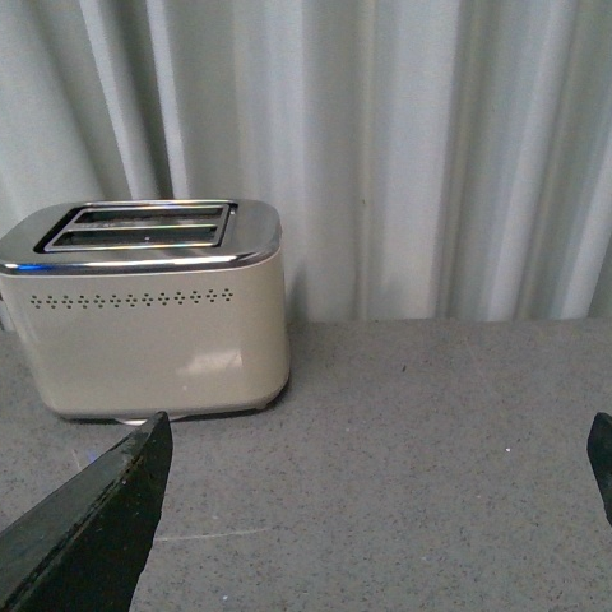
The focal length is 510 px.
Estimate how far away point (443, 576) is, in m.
0.368
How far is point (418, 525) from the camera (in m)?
0.405
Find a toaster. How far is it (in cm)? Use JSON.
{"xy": [147, 305], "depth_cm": 43.2}
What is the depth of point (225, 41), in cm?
55.8
